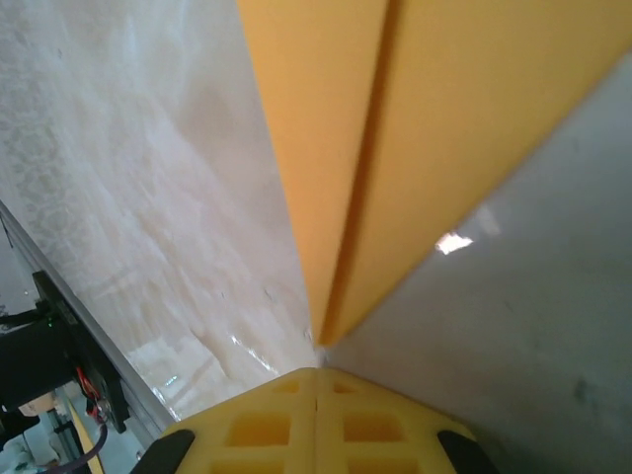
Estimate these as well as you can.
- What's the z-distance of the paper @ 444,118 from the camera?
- Close to 52 mm.
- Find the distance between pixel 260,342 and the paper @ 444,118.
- Close to 80 mm.
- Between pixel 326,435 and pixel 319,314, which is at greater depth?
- I'd go with pixel 319,314.
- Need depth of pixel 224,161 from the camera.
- It's about 93 mm away.
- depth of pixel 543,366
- Roughly 54 mm.
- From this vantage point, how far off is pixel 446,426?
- Estimated at 64 mm.
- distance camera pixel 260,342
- Close to 110 mm.
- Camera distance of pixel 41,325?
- I'd say 321 mm.
